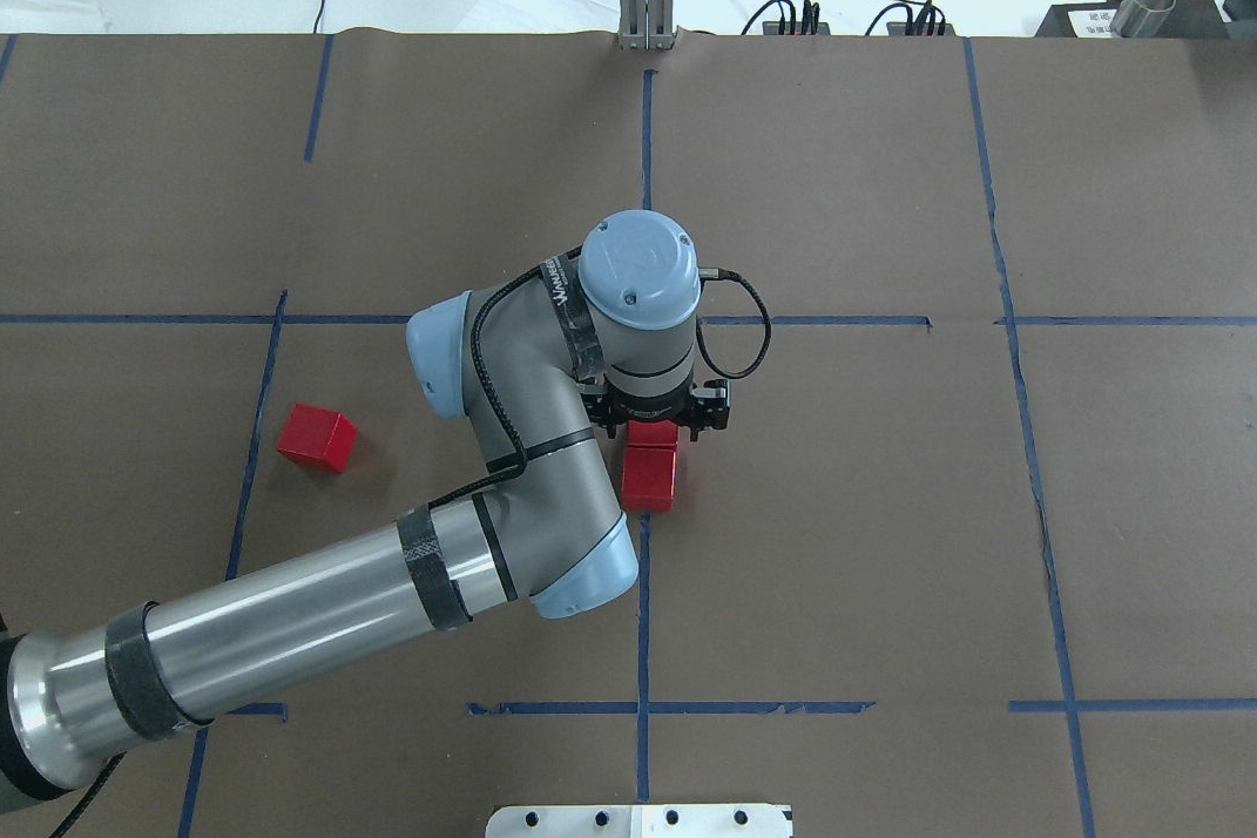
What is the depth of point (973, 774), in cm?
73.8
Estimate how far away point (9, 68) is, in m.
1.019
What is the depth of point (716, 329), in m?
0.898
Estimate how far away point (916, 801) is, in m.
0.732
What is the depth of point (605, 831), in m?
0.708
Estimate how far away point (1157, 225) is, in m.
0.942
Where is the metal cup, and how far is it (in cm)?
(1136, 17), 107.7 cm
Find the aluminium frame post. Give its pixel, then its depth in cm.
(644, 22), 99.2 cm
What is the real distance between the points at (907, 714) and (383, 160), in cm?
83.2
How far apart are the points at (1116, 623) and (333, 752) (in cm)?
74.1
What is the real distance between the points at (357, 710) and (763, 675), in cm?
37.6
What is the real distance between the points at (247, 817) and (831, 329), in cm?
72.9
